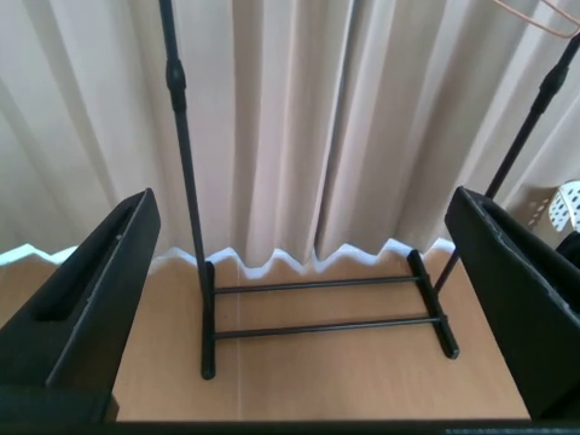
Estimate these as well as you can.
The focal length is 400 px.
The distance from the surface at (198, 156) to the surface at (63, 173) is 40.2 cm.
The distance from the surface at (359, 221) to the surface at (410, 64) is 57.6 cm.
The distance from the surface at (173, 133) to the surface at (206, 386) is 71.6 cm.
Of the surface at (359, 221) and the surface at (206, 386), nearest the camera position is the surface at (206, 386).
